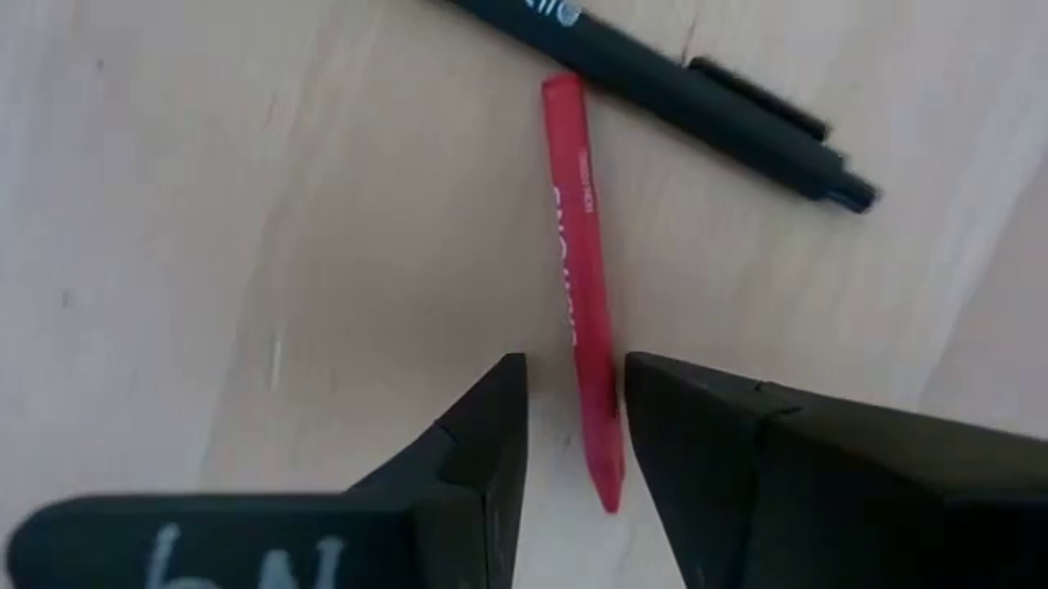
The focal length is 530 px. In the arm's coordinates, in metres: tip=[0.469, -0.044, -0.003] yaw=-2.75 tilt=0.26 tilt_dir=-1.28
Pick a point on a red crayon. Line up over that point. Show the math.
Red crayon: at (580, 280)
Going straight down, the gripper lands at: (573, 380)
Offset right in the image ≈ 0.000 m
Offset up in the image ≈ 0.021 m
Image right, in the arm's axes = (cos(yaw), sin(yaw)) = (cos(-2.75), sin(-2.75)) = (-0.924, -0.382)
Image up, in the arm's axes = (-sin(yaw), cos(yaw)) = (0.382, -0.924)
Move = offset right × image right + offset up × image up = 0.000 × (-0.924, -0.382) + 0.021 × (0.382, -0.924) = (0.008, -0.019) m
Target = tip + move = (0.469, -0.044) + (0.008, -0.019) = (0.477, -0.063) m
Length of the move = √(0.008² + (-0.019)²) = 0.021 m
Lined up before the move (within 0.02 m)? 0.021 ≥ 0.02, so no
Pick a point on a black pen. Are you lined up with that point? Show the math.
Black pen: at (657, 74)
Going straight down, the gripper lands at: (573, 380)
Offset right in the image ≈ 0.014 m
Offset up in the image ≈ 0.059 m
Image right, in the arm's axes = (cos(yaw), sin(yaw)) = (cos(-2.75), sin(-2.75)) = (-0.924, -0.382)
Image up, in the arm's axes = (-sin(yaw), cos(yaw)) = (0.382, -0.924)
Move = offset right × image right + offset up × image up = 0.014 × (-0.924, -0.382) + 0.059 × (0.382, -0.924) = (0.010, -0.060) m
Target = tip + move = (0.469, -0.044) + (0.010, -0.060) = (0.479, -0.104) m
Length of the move = √(0.010² + (-0.060)²) = 0.061 m
Lined up (within 0.02 m)? 0.061 ≥ 0.02, so no
